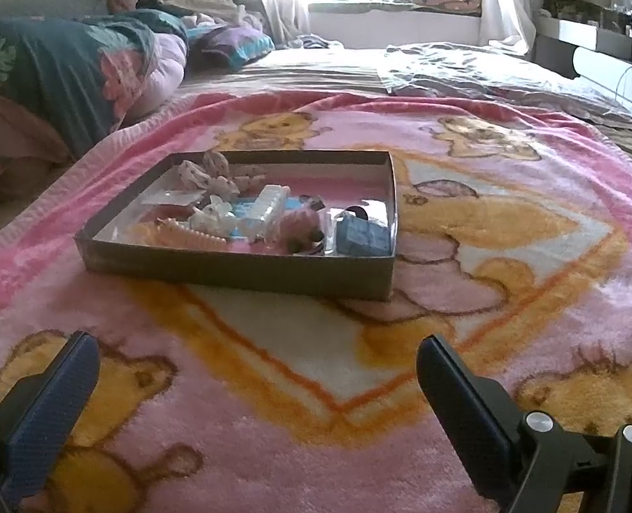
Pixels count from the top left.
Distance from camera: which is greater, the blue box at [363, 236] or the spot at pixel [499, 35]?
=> It's the spot at pixel [499, 35].
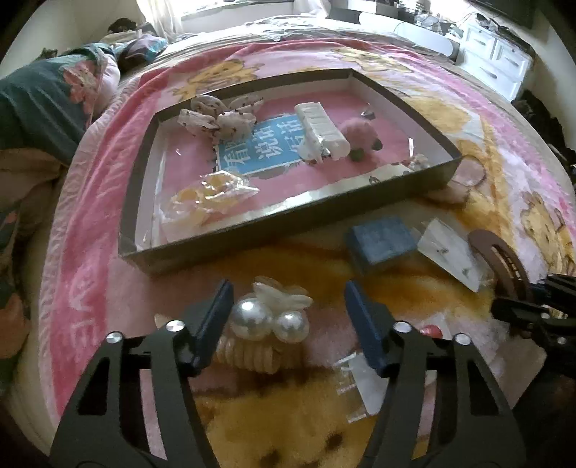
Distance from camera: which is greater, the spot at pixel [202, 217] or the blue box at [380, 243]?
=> It's the spot at pixel [202, 217].
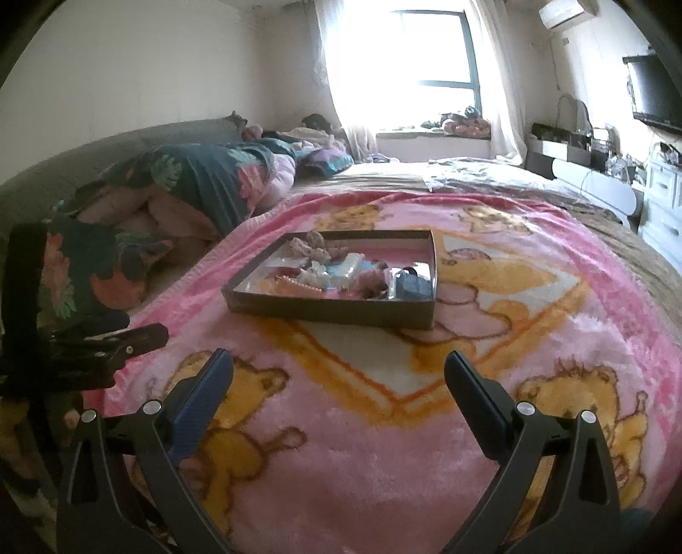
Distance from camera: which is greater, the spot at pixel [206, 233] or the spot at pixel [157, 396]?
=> It's the spot at pixel [206, 233].
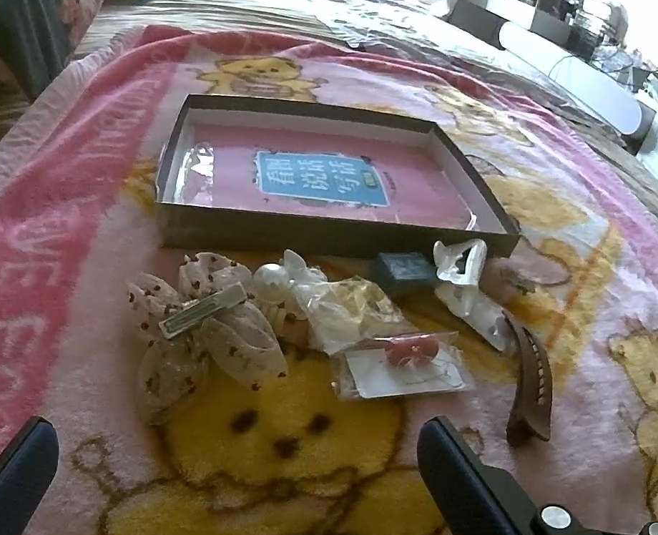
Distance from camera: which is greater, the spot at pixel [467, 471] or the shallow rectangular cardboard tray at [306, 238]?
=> It's the shallow rectangular cardboard tray at [306, 238].
